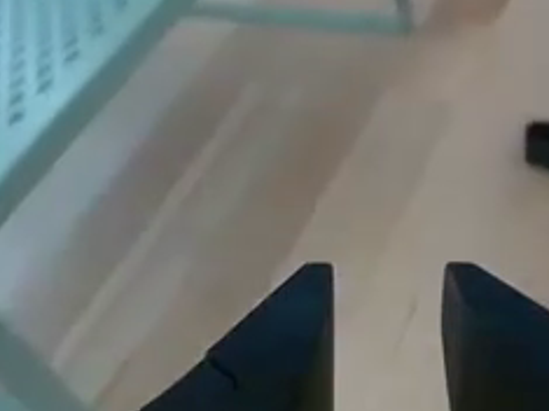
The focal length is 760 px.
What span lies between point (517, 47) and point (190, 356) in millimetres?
254

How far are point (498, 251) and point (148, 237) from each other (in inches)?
7.60

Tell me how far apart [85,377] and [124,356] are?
0.02 meters

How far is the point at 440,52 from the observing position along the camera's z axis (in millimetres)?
452

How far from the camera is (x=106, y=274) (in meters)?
0.42

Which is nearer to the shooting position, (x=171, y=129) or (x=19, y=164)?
(x=19, y=164)

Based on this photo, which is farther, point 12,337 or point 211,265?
point 211,265

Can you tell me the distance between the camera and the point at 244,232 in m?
0.41

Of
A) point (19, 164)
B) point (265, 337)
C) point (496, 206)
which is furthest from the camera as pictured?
point (496, 206)

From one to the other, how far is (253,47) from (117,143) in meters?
0.11

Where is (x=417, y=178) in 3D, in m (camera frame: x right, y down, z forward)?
(0.075, -0.014, 0.395)

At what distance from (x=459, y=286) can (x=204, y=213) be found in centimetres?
33.7

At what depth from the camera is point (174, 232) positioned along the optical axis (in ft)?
1.40

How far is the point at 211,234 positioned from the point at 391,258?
0.10 meters

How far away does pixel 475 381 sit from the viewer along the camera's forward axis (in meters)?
0.09

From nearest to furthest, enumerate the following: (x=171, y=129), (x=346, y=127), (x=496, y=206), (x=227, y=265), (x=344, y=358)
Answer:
1. (x=344, y=358)
2. (x=496, y=206)
3. (x=227, y=265)
4. (x=346, y=127)
5. (x=171, y=129)

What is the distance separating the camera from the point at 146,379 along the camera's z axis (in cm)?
36.9

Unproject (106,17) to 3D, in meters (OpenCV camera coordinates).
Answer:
(-0.065, -0.073, 0.295)

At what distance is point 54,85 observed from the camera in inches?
10.79

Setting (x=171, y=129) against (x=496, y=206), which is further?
(x=171, y=129)

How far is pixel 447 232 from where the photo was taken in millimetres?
366

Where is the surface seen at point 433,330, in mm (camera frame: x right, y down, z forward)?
(71, 55, 335)

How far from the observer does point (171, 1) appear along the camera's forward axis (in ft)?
0.97
